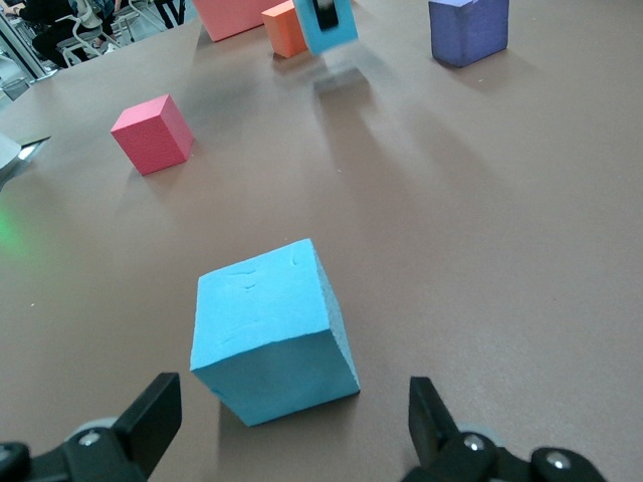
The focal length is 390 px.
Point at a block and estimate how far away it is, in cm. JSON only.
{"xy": [271, 350], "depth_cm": 16.5}
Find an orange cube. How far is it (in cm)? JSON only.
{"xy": [279, 19], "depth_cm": 56.9}
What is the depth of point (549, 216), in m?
0.24
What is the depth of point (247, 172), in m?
0.39
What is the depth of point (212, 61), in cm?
71.4
